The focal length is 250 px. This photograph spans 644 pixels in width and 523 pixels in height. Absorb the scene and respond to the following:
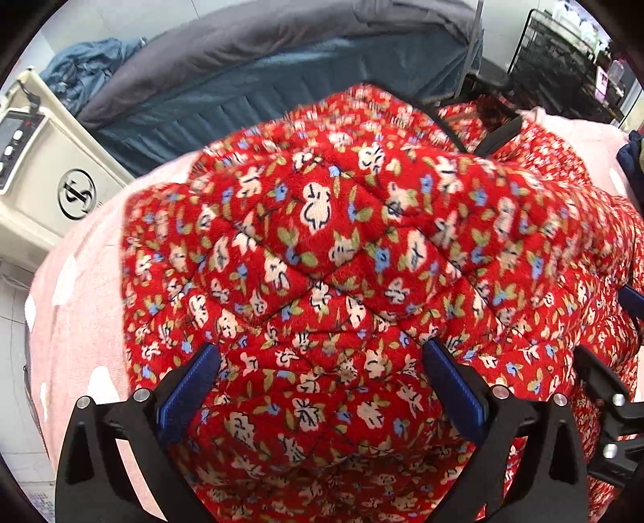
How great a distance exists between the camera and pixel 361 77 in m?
0.530

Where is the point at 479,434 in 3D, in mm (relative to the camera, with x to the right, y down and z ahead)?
(47, 49, 50)

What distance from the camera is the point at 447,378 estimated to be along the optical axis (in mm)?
81

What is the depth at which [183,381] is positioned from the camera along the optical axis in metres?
0.073

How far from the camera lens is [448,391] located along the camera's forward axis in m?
0.078

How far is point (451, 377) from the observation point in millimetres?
78

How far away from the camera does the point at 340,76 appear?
0.528 meters

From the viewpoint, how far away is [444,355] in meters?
0.089

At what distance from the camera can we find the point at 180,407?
0.066 metres

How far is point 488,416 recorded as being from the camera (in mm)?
54

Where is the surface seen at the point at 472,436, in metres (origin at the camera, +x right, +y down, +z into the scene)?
(0.047, 0.052, 0.054)
